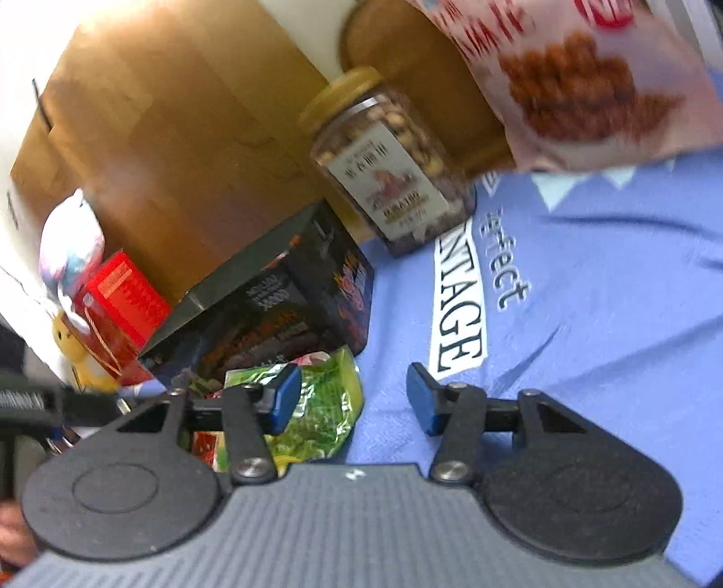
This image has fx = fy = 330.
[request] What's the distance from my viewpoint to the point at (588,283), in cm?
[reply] around 13.3 centimeters
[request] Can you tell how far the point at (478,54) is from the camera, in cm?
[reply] around 20.3 centimeters
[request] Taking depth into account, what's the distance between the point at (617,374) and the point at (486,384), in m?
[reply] around 0.060 meters
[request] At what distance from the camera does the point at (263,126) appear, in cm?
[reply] around 35.7 centimeters
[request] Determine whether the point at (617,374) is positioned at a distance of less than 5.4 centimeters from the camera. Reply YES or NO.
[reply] NO
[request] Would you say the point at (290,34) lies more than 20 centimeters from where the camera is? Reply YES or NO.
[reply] YES
